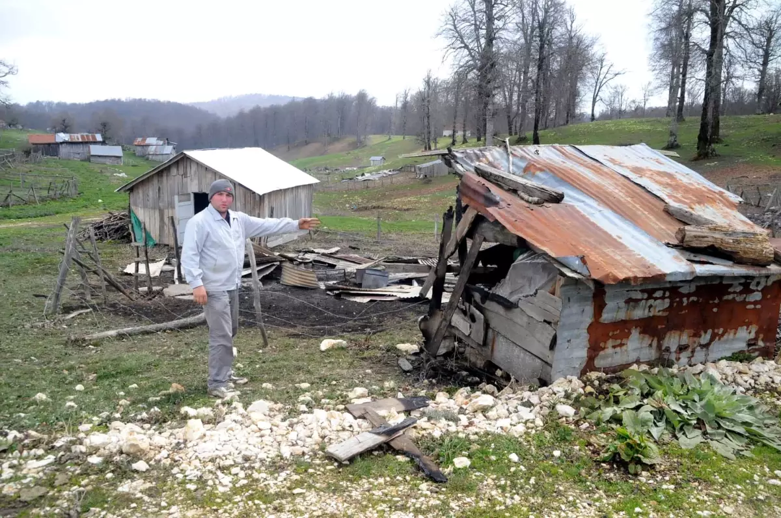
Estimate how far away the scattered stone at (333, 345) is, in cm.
808.6
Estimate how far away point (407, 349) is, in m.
8.102
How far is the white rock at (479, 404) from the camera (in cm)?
507.8
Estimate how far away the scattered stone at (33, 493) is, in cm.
364.5
